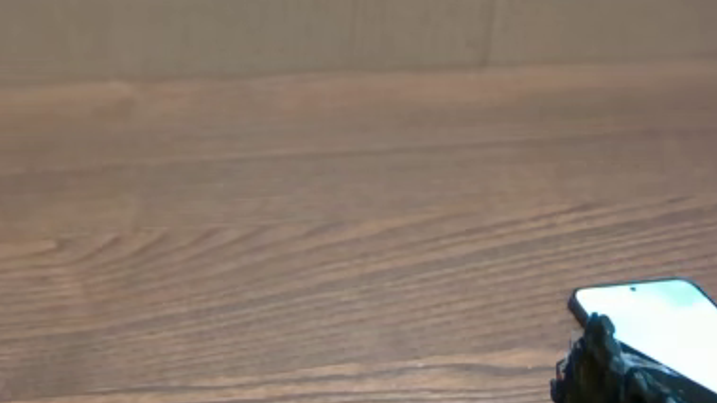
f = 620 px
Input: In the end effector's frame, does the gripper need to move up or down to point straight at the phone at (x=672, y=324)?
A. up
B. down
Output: B.
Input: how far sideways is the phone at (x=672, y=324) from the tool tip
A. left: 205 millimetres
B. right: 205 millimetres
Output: B.
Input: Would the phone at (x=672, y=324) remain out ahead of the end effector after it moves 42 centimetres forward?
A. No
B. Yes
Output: A.
